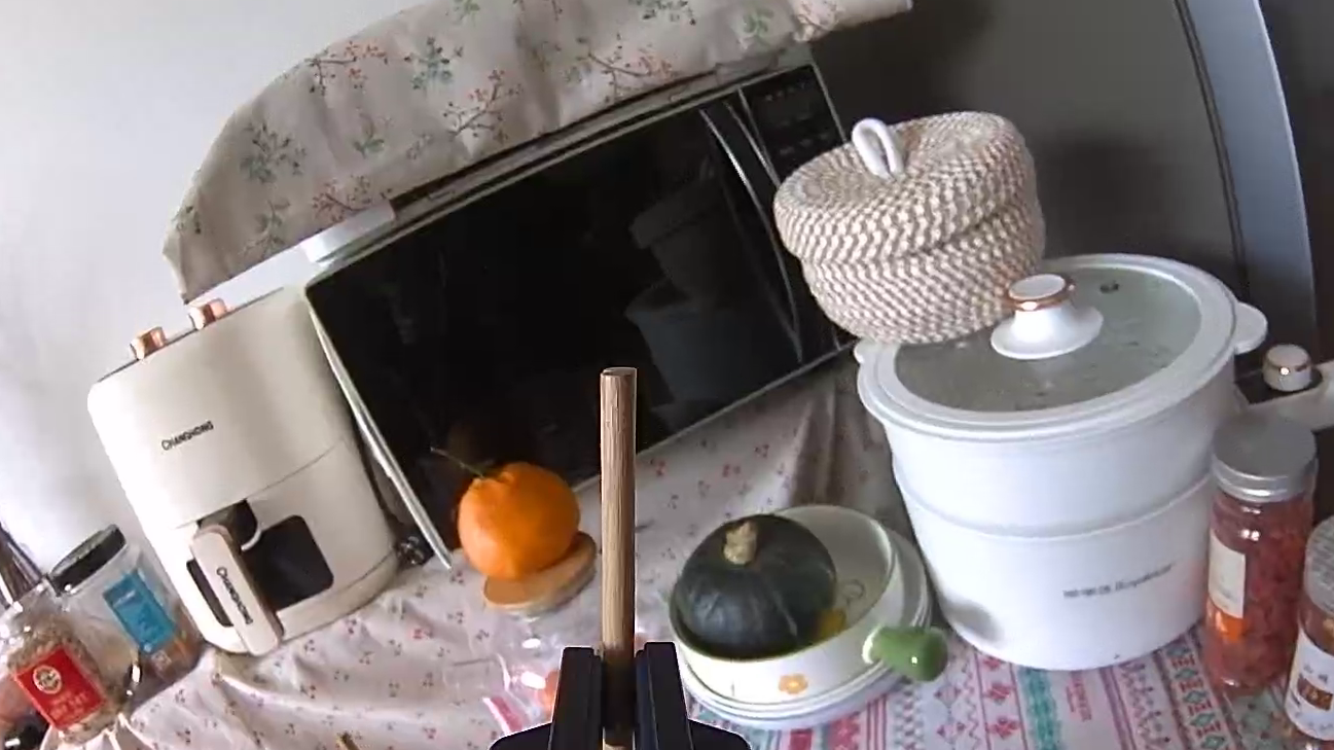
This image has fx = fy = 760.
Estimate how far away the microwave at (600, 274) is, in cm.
62.2
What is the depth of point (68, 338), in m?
0.758
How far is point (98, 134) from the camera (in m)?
0.704
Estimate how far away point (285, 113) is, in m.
0.460
